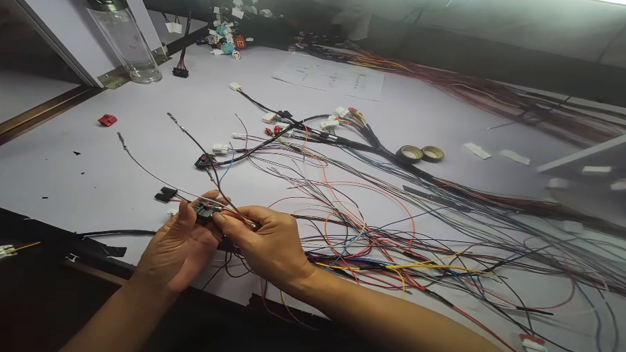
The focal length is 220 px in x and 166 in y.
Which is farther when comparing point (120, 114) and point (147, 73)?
point (147, 73)

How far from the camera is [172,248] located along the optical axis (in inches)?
7.95

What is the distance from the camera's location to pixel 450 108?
602mm

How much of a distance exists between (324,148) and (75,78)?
2.175ft

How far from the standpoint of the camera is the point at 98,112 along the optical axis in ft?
1.276

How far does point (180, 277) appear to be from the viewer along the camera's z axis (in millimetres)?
212

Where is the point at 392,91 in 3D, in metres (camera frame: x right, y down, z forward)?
(0.209, -0.306, 0.617)

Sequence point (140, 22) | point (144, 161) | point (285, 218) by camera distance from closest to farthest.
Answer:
point (285, 218)
point (144, 161)
point (140, 22)

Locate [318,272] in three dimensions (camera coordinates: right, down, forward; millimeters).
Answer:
(4, 125, 218)

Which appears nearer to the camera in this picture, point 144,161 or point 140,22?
point 144,161

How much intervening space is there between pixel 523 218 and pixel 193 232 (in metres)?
0.545

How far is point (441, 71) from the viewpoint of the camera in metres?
0.724

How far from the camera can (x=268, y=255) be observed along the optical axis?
201mm

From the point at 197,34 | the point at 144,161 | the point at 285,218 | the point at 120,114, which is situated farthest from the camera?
the point at 197,34

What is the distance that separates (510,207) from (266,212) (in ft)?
1.466

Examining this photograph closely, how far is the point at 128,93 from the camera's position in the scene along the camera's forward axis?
43.5 cm

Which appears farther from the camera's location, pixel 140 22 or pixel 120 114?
pixel 140 22

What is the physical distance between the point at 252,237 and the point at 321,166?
23.5 centimetres

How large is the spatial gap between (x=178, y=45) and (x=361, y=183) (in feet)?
2.391

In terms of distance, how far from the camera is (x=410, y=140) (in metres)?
0.489

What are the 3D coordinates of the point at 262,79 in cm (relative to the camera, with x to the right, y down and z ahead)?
(-13.5, -34.0, 55.8)

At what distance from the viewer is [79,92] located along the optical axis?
0.414m

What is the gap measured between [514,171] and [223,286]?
0.607 m
